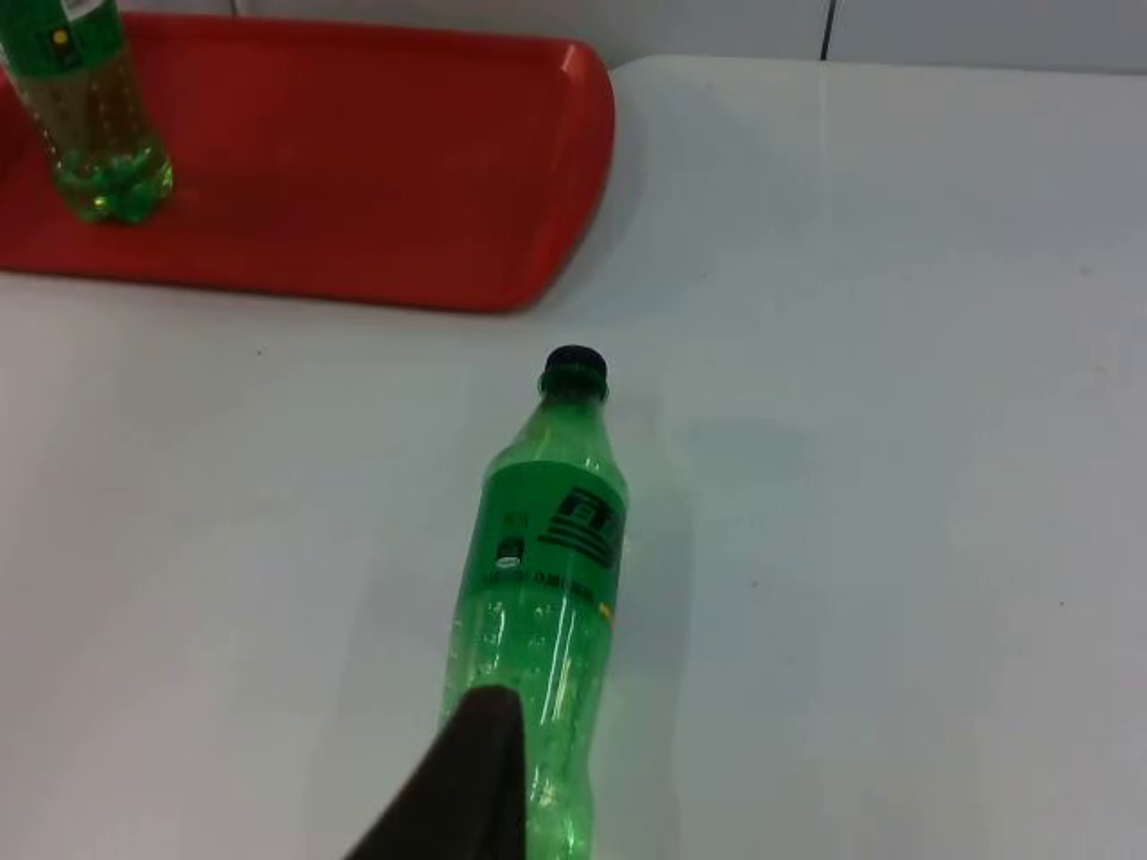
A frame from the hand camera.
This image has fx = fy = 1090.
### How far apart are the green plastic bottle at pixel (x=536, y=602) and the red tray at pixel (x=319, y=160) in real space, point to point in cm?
That's roughly 37.8 cm.

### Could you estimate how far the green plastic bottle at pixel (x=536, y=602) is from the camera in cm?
Close to 38.7 cm.

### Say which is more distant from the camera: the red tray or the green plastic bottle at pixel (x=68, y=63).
The red tray is more distant.

